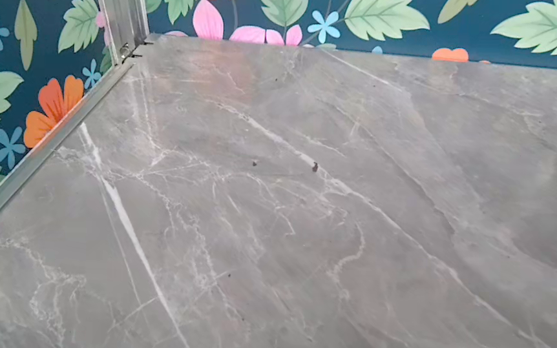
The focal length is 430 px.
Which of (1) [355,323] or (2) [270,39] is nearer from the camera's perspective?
(1) [355,323]

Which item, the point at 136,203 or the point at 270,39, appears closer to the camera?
the point at 136,203

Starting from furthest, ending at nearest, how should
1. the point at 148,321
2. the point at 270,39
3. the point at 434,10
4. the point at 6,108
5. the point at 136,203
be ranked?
the point at 270,39 → the point at 434,10 → the point at 6,108 → the point at 136,203 → the point at 148,321

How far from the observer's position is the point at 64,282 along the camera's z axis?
0.724ft

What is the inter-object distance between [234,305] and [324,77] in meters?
0.229

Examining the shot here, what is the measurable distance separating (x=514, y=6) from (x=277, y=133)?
10.11 inches

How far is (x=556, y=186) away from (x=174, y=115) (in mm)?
264

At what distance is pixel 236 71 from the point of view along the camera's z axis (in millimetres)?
393

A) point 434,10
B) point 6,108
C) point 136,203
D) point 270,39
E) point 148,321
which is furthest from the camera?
point 270,39

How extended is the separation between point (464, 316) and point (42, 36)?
0.377 metres

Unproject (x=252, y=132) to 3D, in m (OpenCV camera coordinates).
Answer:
(-0.022, -0.030, 0.324)

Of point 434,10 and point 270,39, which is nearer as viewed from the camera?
point 434,10

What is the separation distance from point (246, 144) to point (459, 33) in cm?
25.4

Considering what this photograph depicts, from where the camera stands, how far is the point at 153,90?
0.364 meters

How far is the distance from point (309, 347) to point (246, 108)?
19.5 centimetres

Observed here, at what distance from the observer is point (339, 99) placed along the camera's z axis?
0.360m

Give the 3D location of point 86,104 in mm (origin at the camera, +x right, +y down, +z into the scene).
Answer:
(-164, -55, 346)

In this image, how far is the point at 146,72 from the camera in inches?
15.17

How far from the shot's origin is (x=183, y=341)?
0.659 ft

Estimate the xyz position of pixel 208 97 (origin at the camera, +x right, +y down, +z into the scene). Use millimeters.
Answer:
(-62, -60, 358)

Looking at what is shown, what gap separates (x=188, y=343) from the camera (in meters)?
0.200

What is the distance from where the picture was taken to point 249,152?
0.306 m

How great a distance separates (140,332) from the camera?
0.202 meters
